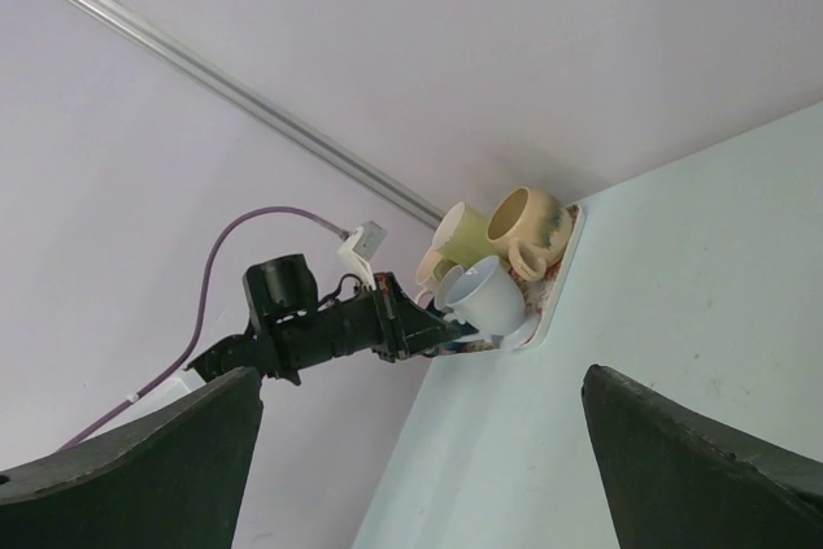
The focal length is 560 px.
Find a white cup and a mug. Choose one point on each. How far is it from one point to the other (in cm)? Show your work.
White cup: pixel (486, 301), depth: about 68.1 cm
Mug: pixel (531, 219), depth: about 68.9 cm
Difference in the image plane: about 11.6 cm
Depth difference = 68.9 - 68.1 = 0.8 cm
Straight-line distance = sqrt(difference in the image plane^2 + depth difference^2) = sqrt(11.6^2 + 0.8^2) = 11.6 cm
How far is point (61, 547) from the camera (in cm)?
6.8
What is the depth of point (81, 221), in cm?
80.2
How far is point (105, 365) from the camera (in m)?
0.800
